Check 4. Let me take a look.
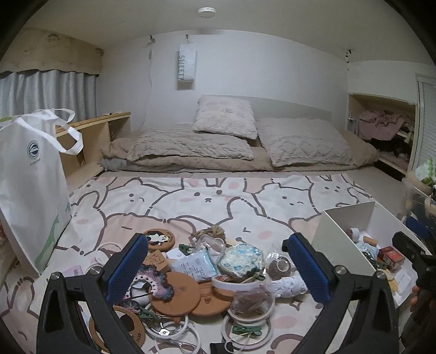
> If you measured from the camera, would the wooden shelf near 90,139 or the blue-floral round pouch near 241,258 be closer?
The blue-floral round pouch
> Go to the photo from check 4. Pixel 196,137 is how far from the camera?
~87.4 centimeters
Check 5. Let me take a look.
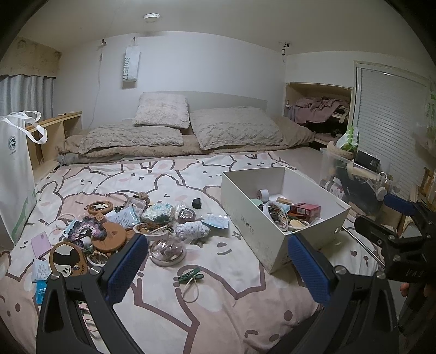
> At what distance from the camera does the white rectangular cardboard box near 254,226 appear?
~35.4 centimeters
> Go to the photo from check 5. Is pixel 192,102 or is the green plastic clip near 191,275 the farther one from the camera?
Pixel 192,102
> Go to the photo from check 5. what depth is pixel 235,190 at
~42.4 centimeters
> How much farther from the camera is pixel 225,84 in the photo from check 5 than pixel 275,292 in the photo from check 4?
101.4 centimeters
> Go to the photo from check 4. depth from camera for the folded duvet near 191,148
~82.4 centimeters
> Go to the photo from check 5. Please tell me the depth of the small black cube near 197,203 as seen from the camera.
~51.3 centimeters
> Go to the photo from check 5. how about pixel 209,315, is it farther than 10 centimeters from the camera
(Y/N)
Y
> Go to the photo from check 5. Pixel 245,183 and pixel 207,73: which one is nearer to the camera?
Pixel 245,183
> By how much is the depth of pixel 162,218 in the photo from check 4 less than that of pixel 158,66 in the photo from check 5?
50.7 centimeters
